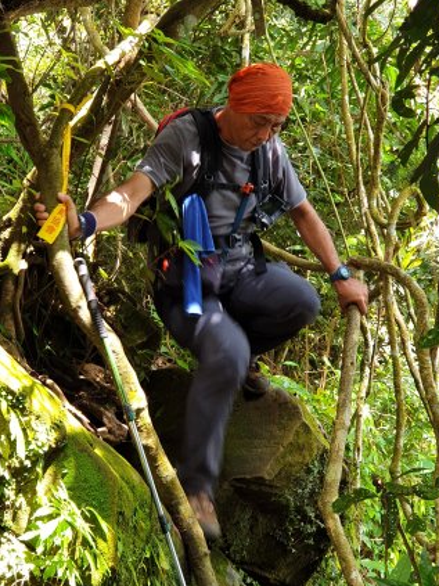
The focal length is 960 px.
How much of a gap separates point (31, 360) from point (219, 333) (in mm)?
962

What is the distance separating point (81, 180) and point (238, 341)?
1465 millimetres

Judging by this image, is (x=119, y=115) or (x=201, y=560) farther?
(x=119, y=115)

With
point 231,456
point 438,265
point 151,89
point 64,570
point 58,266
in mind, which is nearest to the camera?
point 64,570

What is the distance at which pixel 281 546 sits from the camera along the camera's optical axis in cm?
437

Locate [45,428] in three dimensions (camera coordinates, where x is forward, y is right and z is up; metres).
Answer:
(3.06, -0.55, -0.43)

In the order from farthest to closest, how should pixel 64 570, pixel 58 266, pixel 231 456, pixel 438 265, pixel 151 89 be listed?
pixel 438 265
pixel 151 89
pixel 231 456
pixel 58 266
pixel 64 570

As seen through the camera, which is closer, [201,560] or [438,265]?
[201,560]

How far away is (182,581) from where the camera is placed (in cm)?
339

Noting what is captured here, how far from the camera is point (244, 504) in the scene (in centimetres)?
425

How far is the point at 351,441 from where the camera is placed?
5619 millimetres

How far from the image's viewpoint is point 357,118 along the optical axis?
20.5ft

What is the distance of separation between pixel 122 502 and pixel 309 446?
1.33m

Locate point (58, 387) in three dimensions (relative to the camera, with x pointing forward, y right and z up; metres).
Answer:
(3.82, -0.64, -0.37)

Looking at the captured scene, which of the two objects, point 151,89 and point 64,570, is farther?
point 151,89

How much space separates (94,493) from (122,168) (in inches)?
86.8

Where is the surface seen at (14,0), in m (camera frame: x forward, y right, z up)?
(2.97, -0.63, 0.90)

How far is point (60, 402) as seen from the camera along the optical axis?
339 centimetres

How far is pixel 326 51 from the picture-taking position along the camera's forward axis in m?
5.38

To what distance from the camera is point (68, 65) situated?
16.3ft

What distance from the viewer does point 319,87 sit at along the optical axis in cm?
628

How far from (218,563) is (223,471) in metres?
0.38

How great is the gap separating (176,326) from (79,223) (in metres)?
0.62
